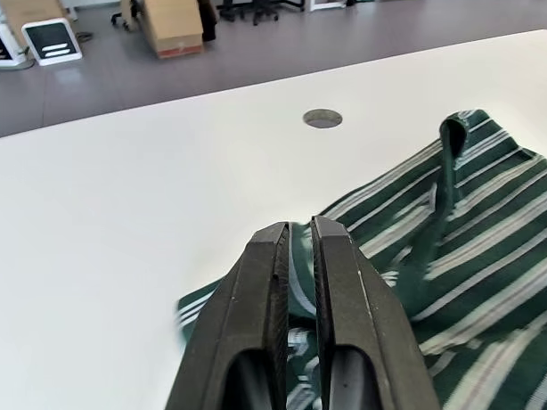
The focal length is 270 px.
(1) The surface at column 345, row 143 is further than the cloth at column 450, row 247 by how much (cm)?
Solution: 13.4 centimeters.
(2) Depth to the surface at column 192, row 213, please. (Unit: cm)
Solution: 25.9 centimeters.
(3) 9.2 centimeters — is the surface at column 522, row 266 closer than that to the camera? (yes/no)
Solution: No.
